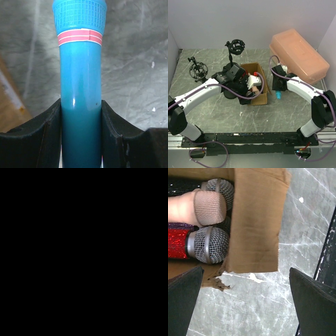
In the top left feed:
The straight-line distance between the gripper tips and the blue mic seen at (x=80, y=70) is 4.6 centimetres.
